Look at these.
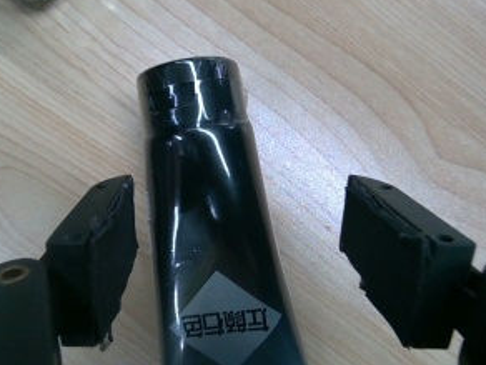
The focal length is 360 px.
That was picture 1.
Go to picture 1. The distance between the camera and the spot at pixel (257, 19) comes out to 15.9 cm.
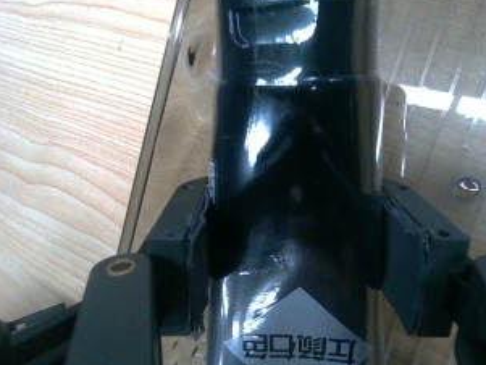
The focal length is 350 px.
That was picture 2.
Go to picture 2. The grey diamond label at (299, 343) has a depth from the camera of 7.7 cm.
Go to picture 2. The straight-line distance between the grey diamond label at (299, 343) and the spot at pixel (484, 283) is 3.9 cm.
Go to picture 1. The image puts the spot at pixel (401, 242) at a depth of 7.7 cm.
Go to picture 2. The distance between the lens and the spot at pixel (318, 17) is 7.3 cm.
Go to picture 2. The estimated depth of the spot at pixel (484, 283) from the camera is 6.1 cm.
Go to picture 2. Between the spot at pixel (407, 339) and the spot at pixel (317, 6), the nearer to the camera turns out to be the spot at pixel (317, 6).
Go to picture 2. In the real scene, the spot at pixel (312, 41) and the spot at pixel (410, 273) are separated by 5.4 cm, point to point.
